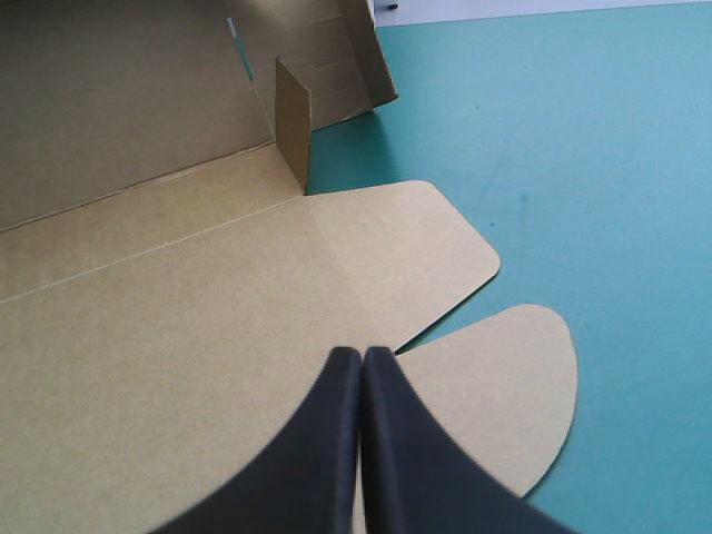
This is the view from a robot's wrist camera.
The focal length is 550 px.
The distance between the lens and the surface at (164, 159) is 477 millimetres.
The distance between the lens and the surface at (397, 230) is 403 millimetres.
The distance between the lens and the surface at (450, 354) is 319 millimetres.
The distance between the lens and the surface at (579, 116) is 482 millimetres.
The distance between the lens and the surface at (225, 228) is 420 millimetres.
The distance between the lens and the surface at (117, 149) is 461 millimetres.
